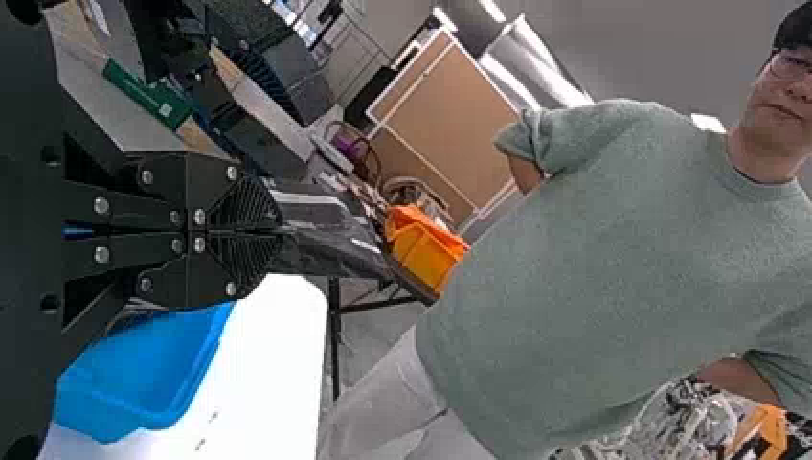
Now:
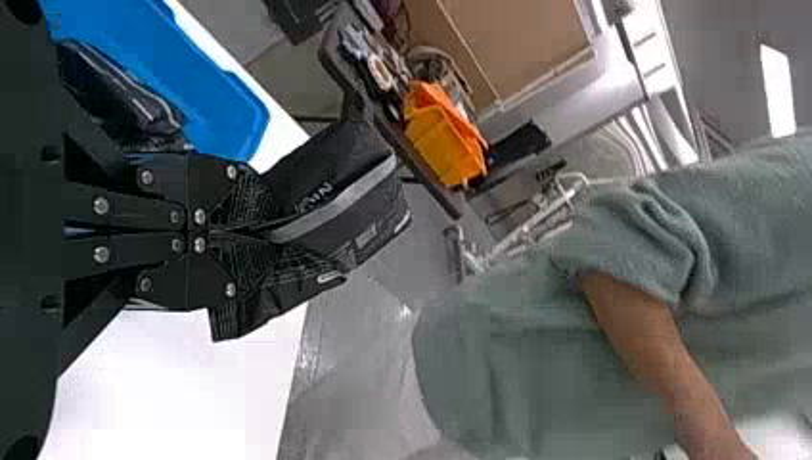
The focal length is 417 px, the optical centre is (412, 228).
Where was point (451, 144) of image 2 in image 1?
[436, 255]
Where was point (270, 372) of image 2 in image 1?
out of view
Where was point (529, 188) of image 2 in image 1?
hidden
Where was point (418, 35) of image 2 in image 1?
[389, 169]
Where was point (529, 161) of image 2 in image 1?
hidden
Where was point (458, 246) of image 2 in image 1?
hidden
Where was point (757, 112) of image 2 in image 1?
hidden
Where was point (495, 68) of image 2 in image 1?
[464, 182]
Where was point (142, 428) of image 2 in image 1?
out of view
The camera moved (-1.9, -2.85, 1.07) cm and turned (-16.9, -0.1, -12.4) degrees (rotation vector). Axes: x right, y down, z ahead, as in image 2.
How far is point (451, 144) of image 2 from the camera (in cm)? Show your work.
Match in image 1: (436, 255)
Lens distortion: small
With the camera's turn undone = (436, 255) rotated by (16.9, 0.1, 12.4) degrees = (444, 136)
Shift in y = 136 - 144 = -8 px, too small to triangulate
Estimated depth: about 141.6 cm
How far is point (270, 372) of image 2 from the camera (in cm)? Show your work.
Match in image 1: out of view, so can't triangulate
Estimated depth: about 47.2 cm
